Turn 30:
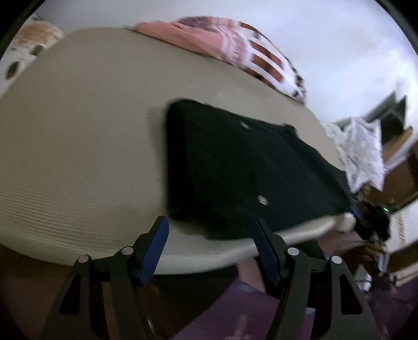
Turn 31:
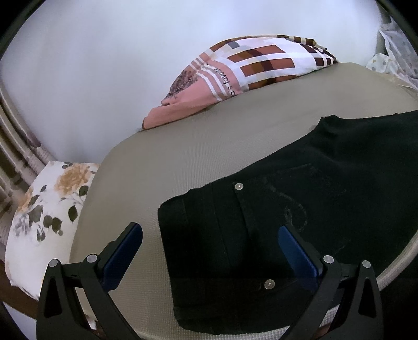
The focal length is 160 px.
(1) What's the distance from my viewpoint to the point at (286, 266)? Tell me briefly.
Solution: Roughly 0.123 metres from the viewpoint.
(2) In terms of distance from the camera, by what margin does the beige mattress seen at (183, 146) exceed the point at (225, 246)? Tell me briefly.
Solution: I'd say 0.212 metres.
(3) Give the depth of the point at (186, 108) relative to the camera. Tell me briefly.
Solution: Its depth is about 0.428 metres.
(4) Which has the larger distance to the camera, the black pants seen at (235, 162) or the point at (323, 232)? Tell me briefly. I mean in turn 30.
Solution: The point at (323, 232) is more distant.
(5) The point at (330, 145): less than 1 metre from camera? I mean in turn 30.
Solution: yes
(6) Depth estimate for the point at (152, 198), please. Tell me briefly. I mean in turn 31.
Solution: About 0.296 metres.
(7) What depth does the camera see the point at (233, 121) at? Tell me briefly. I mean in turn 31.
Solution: I'd estimate 0.348 metres.
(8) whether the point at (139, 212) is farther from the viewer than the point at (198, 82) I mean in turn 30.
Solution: no
